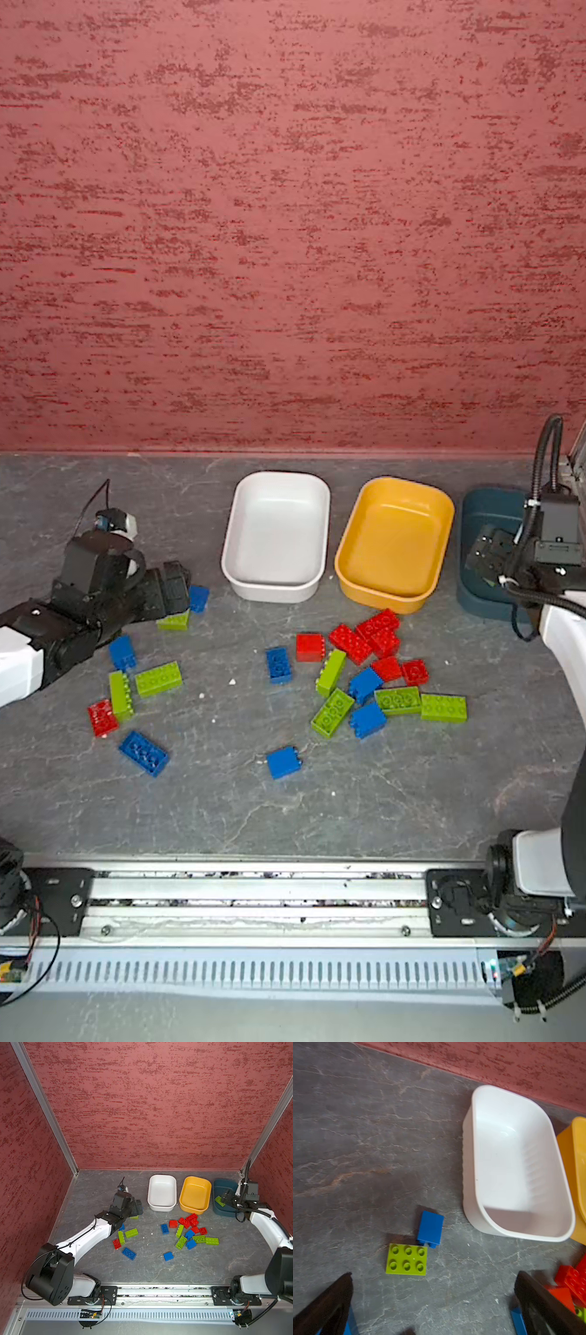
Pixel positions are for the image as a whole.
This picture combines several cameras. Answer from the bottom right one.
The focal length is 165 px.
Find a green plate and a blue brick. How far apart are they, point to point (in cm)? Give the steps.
Green plate: at (407, 1258), depth ≈ 20.2 cm
Blue brick: at (430, 1229), depth ≈ 22.7 cm
Offset across the image ≈ 3.9 cm
Depth offset = 22.7 - 20.2 = 2.5 cm
Total distance = √(offset across the image² + depth offset²) = √(3.9² + 2.5²) = 4.6 cm
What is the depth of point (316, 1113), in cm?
25.4
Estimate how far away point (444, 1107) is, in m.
0.334
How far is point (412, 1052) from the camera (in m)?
0.370
